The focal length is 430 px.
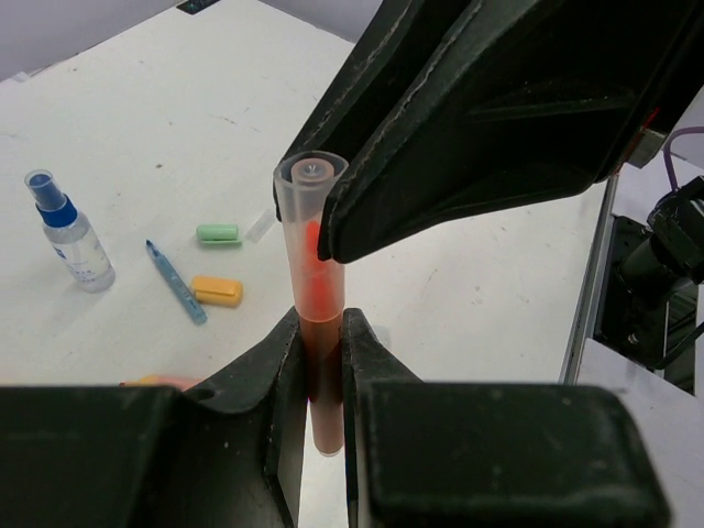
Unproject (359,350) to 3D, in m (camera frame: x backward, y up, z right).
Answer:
(-0.102, -0.019, 0.004)

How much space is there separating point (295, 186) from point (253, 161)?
44.9cm

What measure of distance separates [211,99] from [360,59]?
20.68 inches

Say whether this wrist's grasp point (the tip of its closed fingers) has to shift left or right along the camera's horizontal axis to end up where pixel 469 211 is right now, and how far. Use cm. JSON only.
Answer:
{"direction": "right", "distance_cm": 3.9}

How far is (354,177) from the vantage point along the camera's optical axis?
8.9cm

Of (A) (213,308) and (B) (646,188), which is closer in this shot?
(A) (213,308)

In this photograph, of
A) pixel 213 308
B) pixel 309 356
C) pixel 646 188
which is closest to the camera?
pixel 309 356

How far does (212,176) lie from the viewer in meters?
0.49

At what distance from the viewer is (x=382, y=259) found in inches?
18.28

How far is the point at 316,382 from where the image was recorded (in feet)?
0.40

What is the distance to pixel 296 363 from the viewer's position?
103 millimetres

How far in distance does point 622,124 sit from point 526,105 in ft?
0.09

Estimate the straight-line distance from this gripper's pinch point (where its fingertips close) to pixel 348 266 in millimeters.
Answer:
303

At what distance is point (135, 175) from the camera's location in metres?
0.47

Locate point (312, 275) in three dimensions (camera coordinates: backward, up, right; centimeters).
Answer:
(-10.2, -0.2, -0.7)

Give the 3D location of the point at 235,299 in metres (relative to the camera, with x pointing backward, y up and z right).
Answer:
(-0.398, -0.029, -0.099)

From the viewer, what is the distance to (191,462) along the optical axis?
1.79 inches

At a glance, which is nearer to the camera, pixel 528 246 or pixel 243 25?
pixel 528 246

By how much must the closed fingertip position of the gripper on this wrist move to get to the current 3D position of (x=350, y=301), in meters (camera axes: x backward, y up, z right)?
(-0.280, -0.017, 0.012)

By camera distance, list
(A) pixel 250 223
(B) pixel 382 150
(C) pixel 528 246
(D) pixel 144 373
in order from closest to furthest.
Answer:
(B) pixel 382 150
(D) pixel 144 373
(A) pixel 250 223
(C) pixel 528 246

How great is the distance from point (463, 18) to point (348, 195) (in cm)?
4.4

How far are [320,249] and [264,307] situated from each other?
0.33 m

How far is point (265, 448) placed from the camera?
0.07m

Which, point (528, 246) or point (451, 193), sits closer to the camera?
point (451, 193)

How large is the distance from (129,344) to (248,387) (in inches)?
13.29

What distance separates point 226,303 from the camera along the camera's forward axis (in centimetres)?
39.8

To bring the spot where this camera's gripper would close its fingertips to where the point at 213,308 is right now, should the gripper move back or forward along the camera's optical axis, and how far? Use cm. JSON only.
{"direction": "forward", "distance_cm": 25.2}
